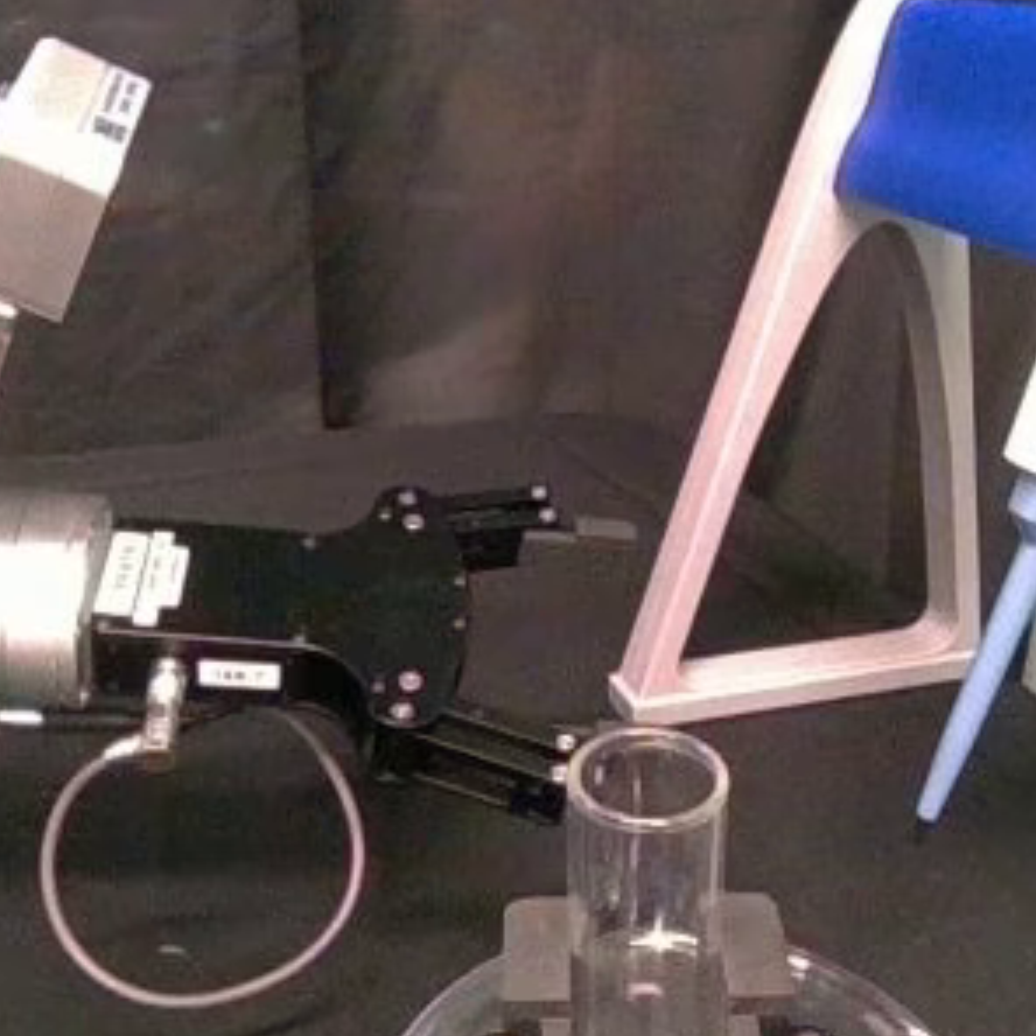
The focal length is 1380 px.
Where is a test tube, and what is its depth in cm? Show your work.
Pixel: (659, 908)
Opposite edges: (572, 974), (719, 974)
Span in the image = 719 - 572 = 147 px
Real span ≈ 1.5 cm
Distance from the camera = focal length · real span / span in the image = 1380 · 1.5 / 147 = 14.1 cm
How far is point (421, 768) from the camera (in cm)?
35.5
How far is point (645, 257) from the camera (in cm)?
85.1
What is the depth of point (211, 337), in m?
0.771
